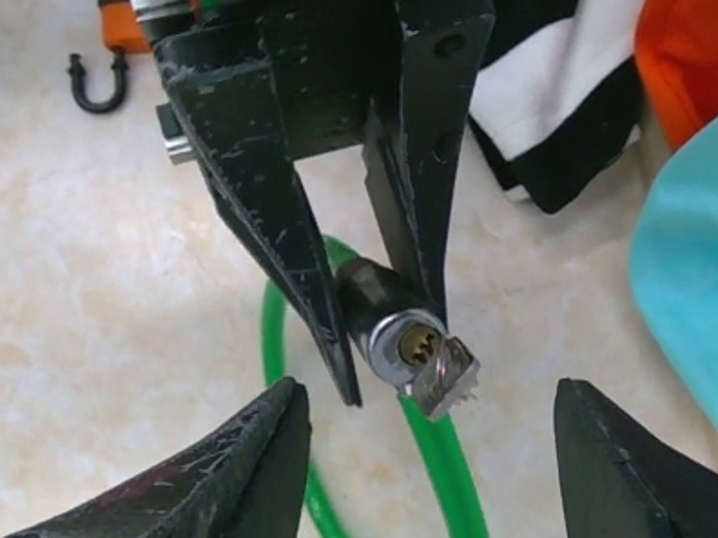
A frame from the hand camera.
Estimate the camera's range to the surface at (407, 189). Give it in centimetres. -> ~20.2 cm
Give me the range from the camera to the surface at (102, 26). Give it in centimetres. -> ~51.3 cm
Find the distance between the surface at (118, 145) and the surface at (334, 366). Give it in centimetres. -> ~31.9 cm
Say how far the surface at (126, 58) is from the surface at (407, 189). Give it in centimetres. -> ~36.7 cm
